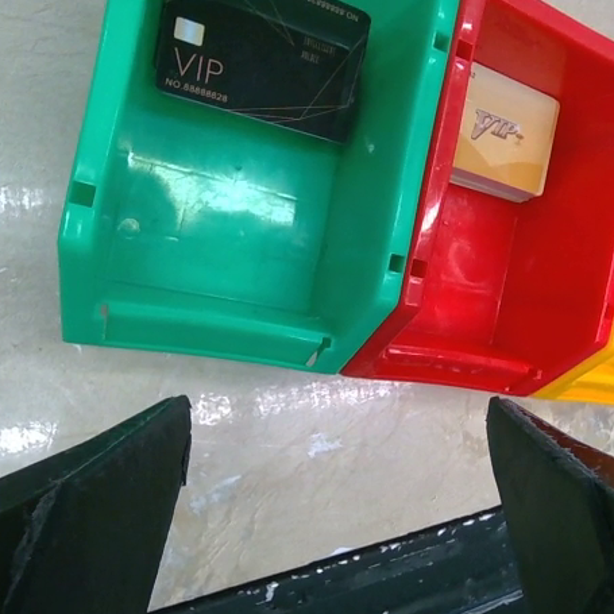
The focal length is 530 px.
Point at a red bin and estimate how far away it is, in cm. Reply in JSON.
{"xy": [509, 298], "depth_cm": 31.5}
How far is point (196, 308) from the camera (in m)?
0.218
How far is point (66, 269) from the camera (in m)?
0.167
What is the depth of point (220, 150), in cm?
24.4
